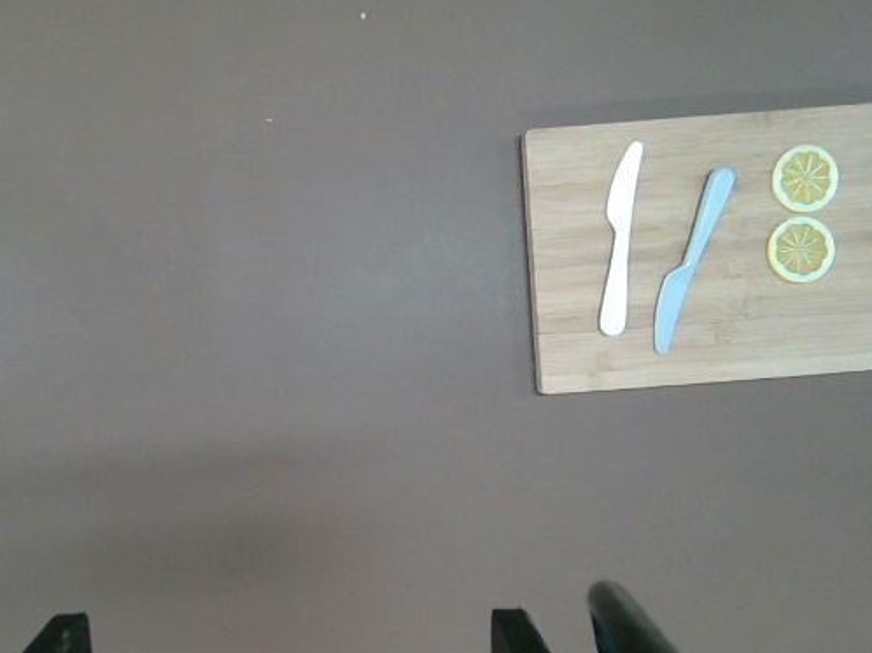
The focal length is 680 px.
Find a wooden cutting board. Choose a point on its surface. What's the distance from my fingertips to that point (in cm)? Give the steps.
Where the fingertips would meet: pixel (290, 620), depth ≈ 16.4 cm
Wooden cutting board: pixel (748, 326), depth ≈ 61.1 cm
Forward = object depth - fingertip depth = 61.1 - 16.4 = 44.7 cm
Right of the fingertips ≈ 38.6 cm
Down from the fingertips ≈ -10.3 cm
Straight-line distance = sqrt(forward^2 + right^2 + down^2) = sqrt(44.7^2 + 38.6^2 + (-10.3)^2) = 60.0 cm
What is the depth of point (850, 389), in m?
0.622
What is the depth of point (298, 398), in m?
0.631
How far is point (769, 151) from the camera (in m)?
0.604
